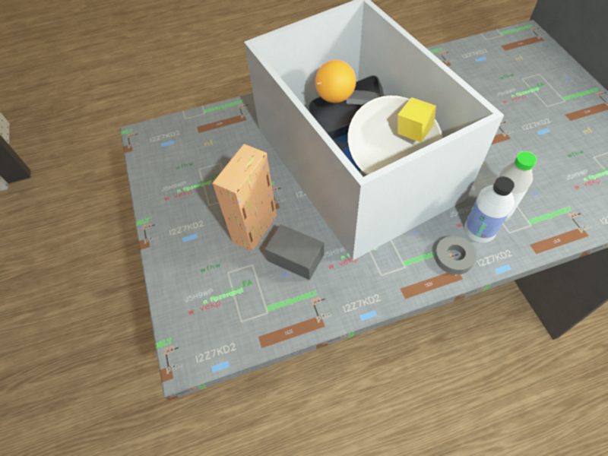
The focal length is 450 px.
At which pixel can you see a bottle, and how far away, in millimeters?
(490, 210), 749 millimeters

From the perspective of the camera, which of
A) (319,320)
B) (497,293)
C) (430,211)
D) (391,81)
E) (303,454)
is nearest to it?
(319,320)

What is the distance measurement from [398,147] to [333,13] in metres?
0.29

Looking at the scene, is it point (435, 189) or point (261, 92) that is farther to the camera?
point (261, 92)

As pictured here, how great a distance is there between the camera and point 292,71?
2.990 feet

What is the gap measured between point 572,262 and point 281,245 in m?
0.96

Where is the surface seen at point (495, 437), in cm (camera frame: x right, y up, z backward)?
(57.0, -62.4, -135.2)

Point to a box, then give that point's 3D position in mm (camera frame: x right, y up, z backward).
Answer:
(246, 196), at (-91, 50, -721)

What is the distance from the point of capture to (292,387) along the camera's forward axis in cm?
145.3

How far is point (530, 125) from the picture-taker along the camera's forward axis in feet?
3.20

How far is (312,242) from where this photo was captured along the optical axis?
0.79 meters

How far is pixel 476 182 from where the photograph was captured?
900mm

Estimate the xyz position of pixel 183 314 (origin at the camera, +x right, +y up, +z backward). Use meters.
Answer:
(-0.206, -0.148, -0.776)

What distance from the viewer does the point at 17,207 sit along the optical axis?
1885 mm

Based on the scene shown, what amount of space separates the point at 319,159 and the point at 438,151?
185mm

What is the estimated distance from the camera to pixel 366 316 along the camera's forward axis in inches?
29.94

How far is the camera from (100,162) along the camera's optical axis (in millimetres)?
1999

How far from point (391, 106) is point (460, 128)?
0.13 m

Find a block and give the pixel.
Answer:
[416,119]

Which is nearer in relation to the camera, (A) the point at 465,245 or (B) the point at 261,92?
(A) the point at 465,245
